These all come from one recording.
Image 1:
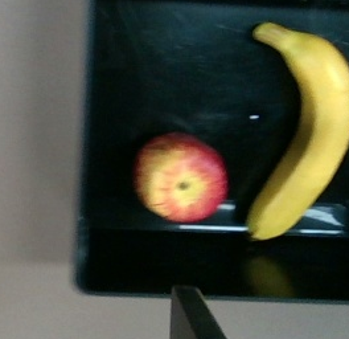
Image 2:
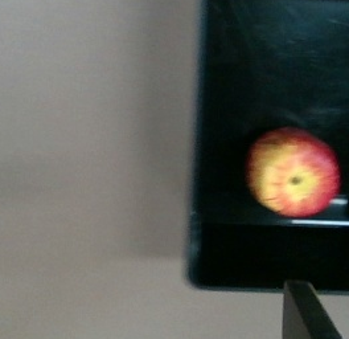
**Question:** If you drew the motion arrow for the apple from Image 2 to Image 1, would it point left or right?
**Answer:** left

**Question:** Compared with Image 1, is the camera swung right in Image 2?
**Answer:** no

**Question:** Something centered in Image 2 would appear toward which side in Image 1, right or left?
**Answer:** left

